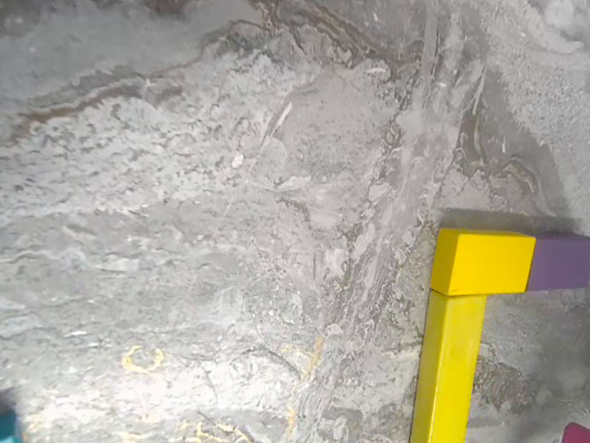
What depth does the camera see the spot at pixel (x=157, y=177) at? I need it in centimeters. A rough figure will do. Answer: 18 centimeters.
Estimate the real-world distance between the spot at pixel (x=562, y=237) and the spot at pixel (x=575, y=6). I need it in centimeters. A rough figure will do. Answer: 12 centimeters.
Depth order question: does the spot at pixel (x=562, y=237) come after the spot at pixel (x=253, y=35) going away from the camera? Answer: Yes.
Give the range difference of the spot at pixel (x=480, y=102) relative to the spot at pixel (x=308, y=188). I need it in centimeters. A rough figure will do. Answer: 4 centimeters.
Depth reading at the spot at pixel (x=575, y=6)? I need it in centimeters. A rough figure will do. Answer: 26 centimeters.
